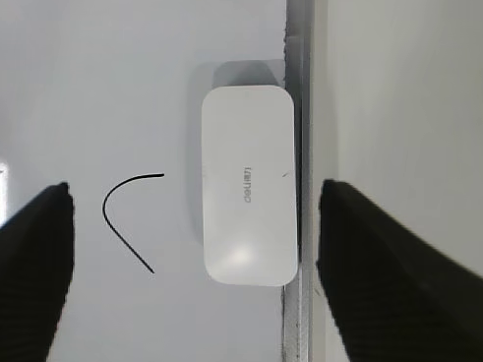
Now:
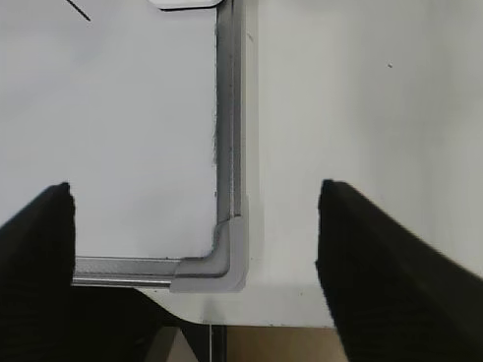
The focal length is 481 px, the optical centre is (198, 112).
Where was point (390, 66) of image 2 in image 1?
hidden
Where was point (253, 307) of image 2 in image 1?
out of view
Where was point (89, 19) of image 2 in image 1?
[152, 271]
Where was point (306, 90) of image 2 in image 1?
hidden
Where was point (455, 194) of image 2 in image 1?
out of view
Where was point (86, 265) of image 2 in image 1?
out of view
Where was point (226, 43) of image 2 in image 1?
[293, 310]
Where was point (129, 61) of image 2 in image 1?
[193, 320]
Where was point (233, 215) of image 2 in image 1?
out of view
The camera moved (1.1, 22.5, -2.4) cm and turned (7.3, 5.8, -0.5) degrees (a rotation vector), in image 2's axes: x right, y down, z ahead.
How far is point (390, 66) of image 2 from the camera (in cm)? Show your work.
In image 1: hidden, so can't triangulate
Depth ≈ 33.6 cm
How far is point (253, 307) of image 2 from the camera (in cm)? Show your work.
In image 1: out of view, so can't triangulate
Depth ≈ 31.9 cm
